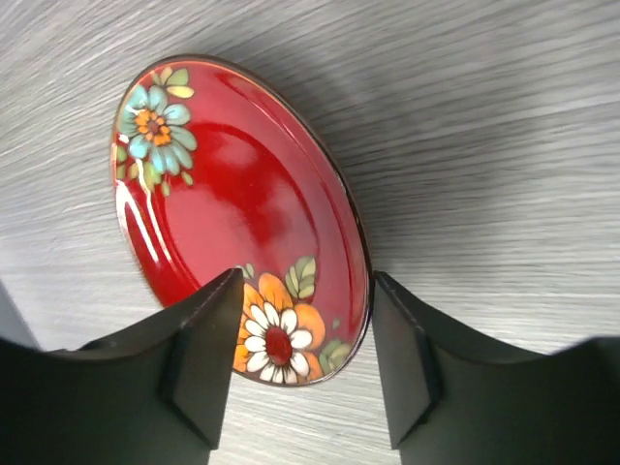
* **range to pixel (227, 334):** 12.2 cm
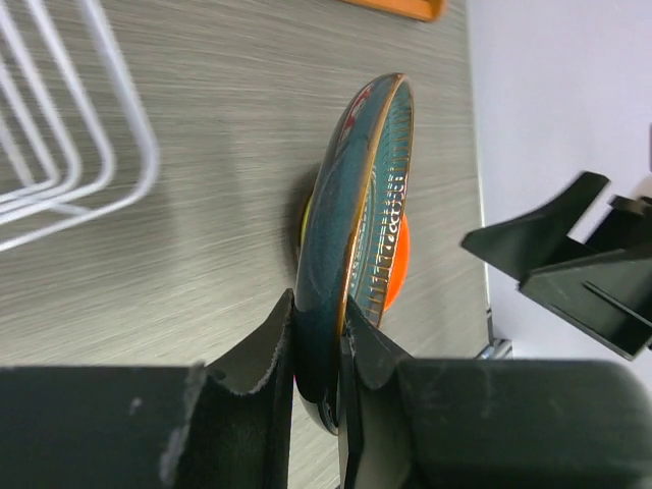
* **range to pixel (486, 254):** 30.0 cm
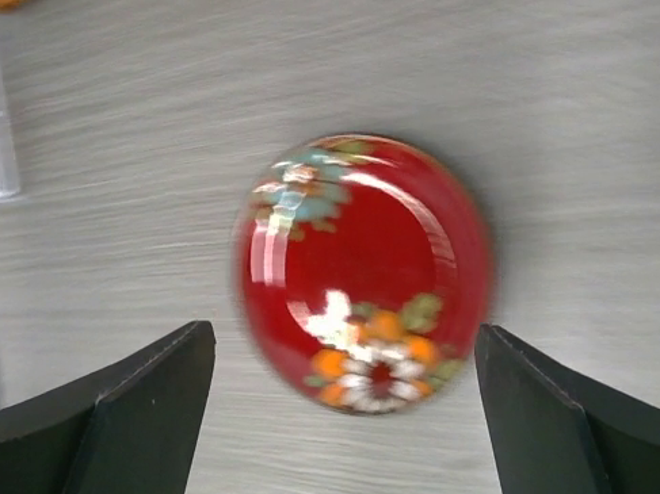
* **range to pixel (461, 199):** 26.9 cm
